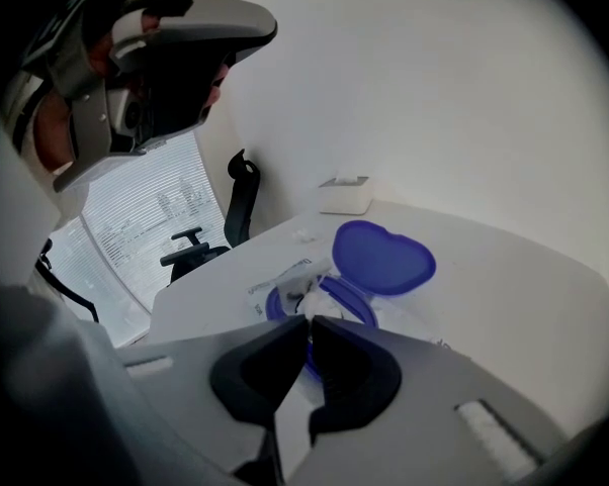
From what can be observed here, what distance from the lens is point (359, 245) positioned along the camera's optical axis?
0.160 m

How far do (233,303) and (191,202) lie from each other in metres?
1.445

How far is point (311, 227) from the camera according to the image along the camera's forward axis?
13.90 inches

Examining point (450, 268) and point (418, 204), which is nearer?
point (450, 268)

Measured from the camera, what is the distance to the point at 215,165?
1.005m

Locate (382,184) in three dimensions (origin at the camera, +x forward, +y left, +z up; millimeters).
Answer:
(384, -220, 167)

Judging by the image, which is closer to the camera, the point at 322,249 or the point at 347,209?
the point at 322,249

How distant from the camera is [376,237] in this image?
6.07 inches

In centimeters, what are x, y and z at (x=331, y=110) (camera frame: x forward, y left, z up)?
(36.7, -7.6, 39.8)

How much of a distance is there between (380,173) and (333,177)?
174 mm

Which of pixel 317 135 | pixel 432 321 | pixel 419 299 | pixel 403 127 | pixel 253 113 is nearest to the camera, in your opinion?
pixel 432 321

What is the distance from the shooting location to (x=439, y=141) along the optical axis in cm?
21.8

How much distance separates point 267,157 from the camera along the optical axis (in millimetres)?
739

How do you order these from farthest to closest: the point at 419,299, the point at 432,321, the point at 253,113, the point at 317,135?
1. the point at 253,113
2. the point at 317,135
3. the point at 419,299
4. the point at 432,321

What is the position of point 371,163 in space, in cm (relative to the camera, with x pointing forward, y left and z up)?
(37.5, -18.6, 22.5)

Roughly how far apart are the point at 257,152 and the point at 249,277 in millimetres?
817

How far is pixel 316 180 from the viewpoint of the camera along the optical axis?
569 mm

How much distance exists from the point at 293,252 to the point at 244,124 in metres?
0.943

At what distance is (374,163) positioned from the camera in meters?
0.368

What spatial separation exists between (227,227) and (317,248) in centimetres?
90.0

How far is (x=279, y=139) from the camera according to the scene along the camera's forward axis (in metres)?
0.604

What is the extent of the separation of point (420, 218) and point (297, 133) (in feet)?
1.693

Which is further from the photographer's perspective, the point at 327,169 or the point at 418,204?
the point at 327,169
